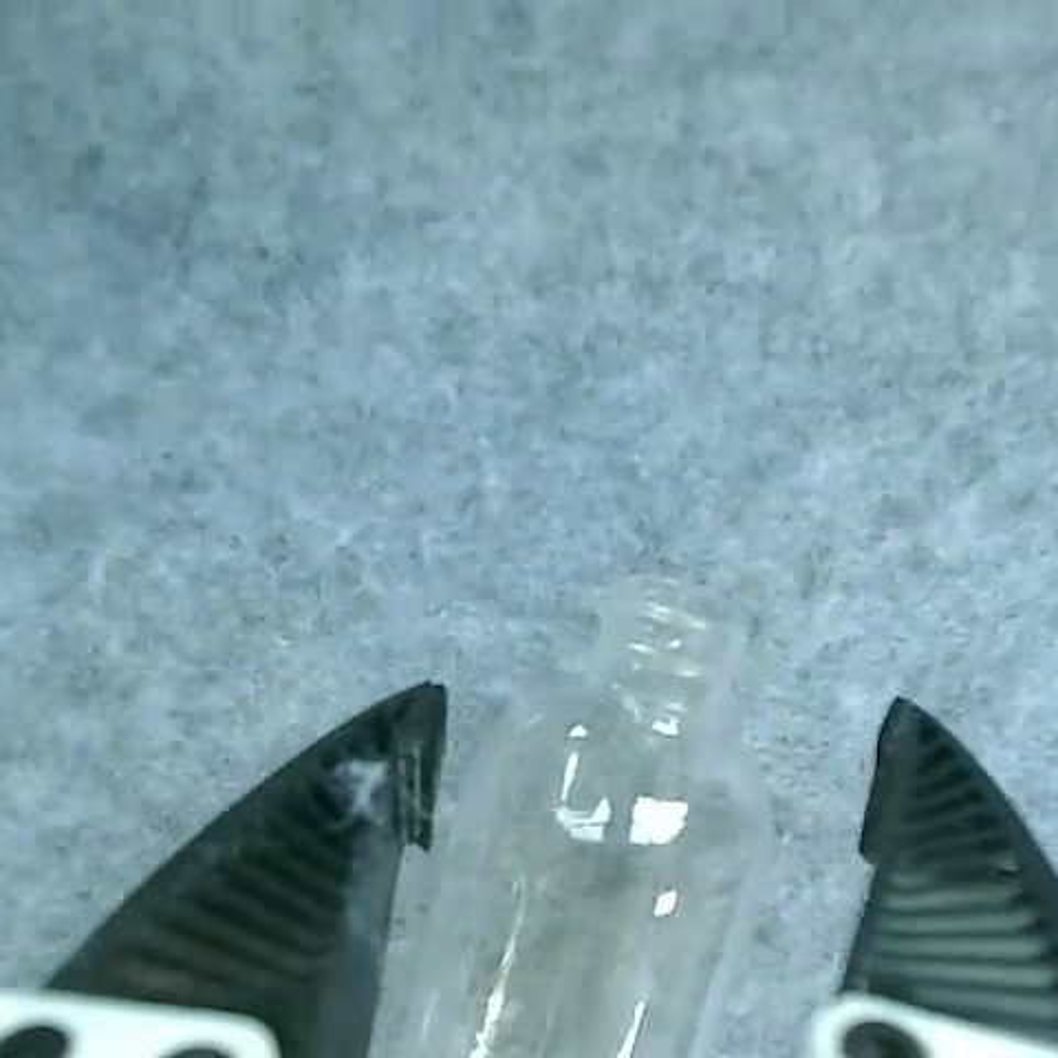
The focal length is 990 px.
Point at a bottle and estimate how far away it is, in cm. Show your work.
Pixel: (602, 854)
Edge pixels: (460, 804), (770, 863)
Apparent span = sqrt((770 - 460)^2 + (863 - 804)^2) = 316 px
Actual span: about 5.0 cm
Depth = focal length * actual span / apparent span = 990 * 5.0 / 316 = 15.7 cm
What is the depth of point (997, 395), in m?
0.138
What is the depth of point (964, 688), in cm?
15.0
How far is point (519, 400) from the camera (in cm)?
13.6
